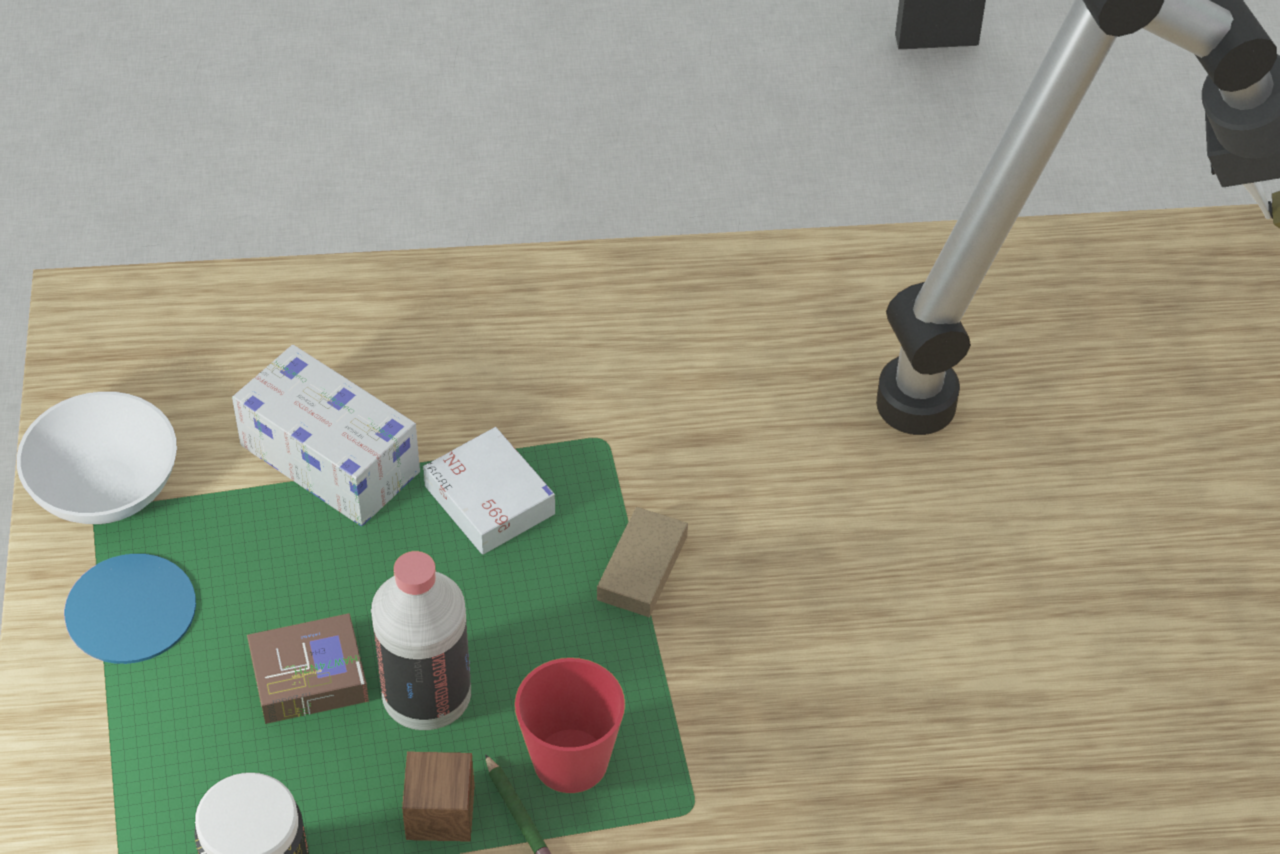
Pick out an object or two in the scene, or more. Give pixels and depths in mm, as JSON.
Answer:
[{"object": "box", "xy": [489, 490], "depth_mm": 2067}, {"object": "bottle", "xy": [422, 645], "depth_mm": 1864}]

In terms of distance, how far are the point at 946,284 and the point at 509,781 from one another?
0.529m

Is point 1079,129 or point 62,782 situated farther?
point 1079,129

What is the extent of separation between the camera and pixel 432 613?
6.101ft

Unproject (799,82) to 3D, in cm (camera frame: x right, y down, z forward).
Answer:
(21.5, -46.5, 339.2)

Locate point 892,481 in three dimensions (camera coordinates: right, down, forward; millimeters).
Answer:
(212, 46, 2114)

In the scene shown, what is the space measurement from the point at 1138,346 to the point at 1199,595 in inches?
10.49

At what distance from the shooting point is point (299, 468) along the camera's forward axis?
2082 mm

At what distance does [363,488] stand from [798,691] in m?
0.389

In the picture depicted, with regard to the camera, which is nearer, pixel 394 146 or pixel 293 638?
pixel 293 638

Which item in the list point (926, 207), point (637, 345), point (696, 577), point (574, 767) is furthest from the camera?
point (926, 207)

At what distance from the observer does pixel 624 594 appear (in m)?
2.013

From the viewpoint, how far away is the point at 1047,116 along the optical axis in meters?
1.901

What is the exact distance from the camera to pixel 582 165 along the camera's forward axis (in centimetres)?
328.9

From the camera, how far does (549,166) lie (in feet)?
10.784

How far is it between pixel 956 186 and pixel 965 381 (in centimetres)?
113.1

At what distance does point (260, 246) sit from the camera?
3192mm

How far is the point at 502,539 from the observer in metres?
2.063
